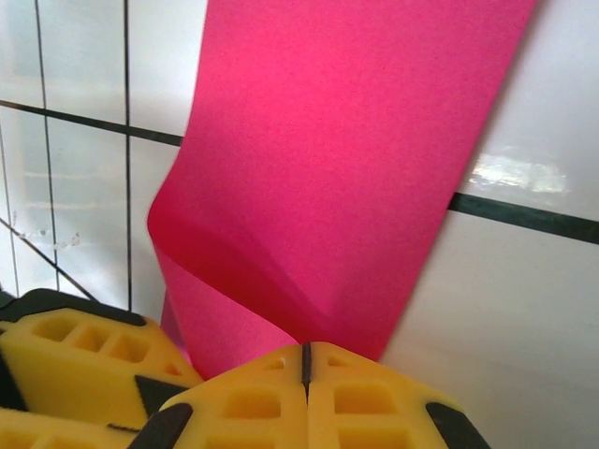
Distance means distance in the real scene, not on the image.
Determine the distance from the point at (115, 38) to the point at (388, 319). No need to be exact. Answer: 16 centimeters
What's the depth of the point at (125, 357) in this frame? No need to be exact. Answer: 12 centimeters
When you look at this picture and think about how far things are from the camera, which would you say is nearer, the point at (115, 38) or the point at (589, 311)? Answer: The point at (589, 311)
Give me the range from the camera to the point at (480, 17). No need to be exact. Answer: 7 centimeters
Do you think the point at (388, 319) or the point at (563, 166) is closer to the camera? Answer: The point at (563, 166)
